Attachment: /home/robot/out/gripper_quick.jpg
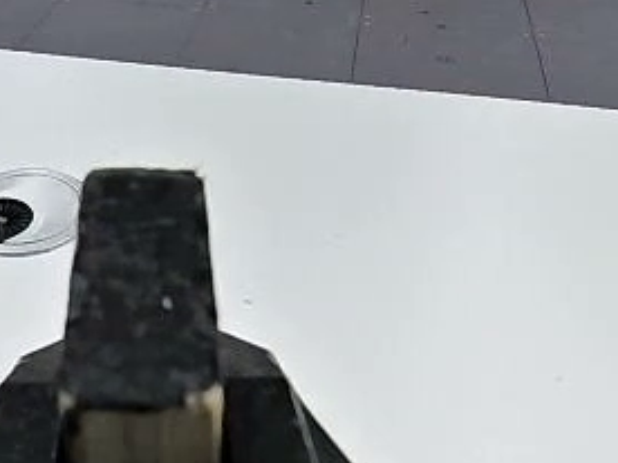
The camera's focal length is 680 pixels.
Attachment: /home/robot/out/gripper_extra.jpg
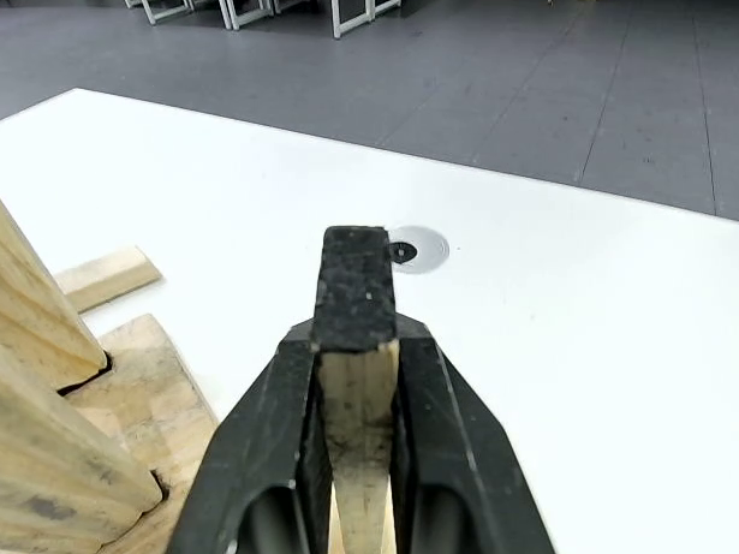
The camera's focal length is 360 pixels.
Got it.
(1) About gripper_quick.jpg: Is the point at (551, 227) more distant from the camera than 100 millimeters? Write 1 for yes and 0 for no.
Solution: 1
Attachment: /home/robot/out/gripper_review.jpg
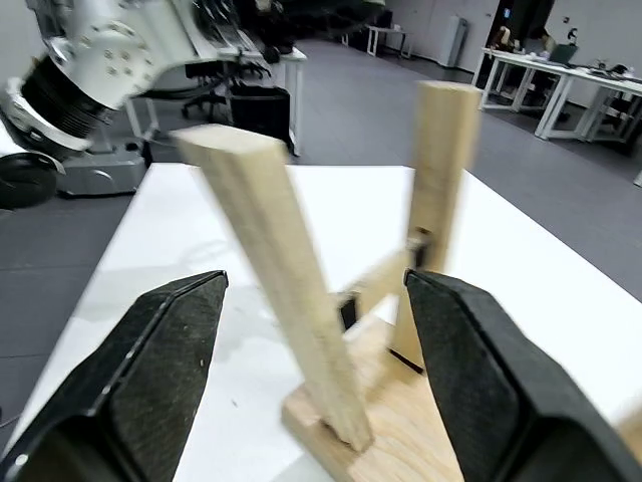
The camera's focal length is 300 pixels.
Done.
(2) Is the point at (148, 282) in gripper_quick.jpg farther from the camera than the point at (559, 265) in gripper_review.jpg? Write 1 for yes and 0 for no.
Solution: 0
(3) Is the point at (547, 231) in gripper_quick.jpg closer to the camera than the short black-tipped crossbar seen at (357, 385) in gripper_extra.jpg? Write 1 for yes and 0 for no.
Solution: 0
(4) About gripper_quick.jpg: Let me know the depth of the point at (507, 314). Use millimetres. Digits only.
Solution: 251
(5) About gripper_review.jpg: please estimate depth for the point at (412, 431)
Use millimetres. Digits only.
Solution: 230
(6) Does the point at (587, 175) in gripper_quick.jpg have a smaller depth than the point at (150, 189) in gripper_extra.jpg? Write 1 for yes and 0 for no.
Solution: 1
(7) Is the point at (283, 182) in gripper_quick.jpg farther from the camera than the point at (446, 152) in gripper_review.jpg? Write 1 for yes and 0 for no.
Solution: 1
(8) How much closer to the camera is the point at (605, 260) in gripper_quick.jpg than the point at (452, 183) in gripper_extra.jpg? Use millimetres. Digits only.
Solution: 80
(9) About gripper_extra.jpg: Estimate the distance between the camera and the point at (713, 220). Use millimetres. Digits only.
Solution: 299
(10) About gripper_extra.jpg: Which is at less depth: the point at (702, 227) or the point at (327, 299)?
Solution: point at (327, 299)
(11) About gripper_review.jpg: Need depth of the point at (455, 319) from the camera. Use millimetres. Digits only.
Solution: 69
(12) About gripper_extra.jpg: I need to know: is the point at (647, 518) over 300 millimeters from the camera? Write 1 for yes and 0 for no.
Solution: 0
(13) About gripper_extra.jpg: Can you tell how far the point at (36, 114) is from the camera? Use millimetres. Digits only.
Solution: 564
